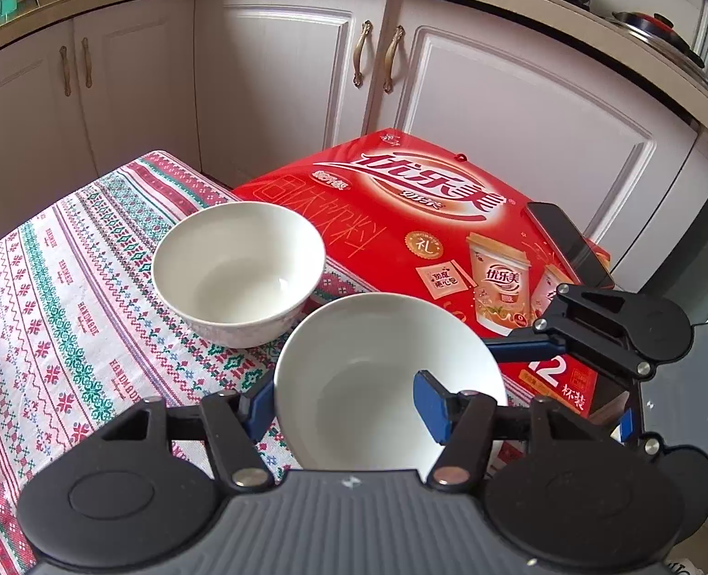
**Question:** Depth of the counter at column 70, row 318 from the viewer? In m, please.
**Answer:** 0.202 m

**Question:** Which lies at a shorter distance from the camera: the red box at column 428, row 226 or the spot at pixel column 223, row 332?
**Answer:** the spot at pixel column 223, row 332

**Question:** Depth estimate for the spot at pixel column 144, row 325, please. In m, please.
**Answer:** 0.213 m

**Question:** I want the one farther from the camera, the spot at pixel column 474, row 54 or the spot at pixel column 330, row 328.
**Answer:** the spot at pixel column 474, row 54

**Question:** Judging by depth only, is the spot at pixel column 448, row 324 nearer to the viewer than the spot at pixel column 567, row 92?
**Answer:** yes

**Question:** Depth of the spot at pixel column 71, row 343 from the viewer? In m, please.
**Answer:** 0.188 m

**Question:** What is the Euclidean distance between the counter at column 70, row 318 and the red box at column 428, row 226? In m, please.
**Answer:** 0.356 m

